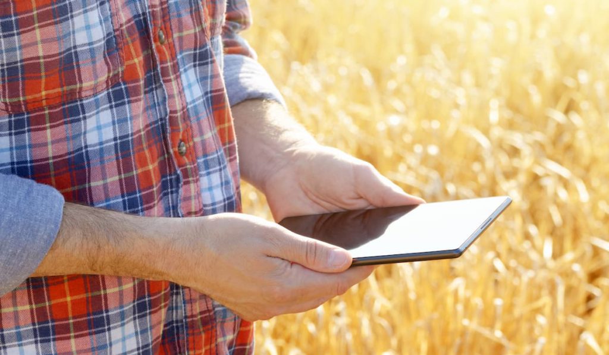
The z-distance from the camera to the tablet at x=404, y=229 is 935 millimeters.
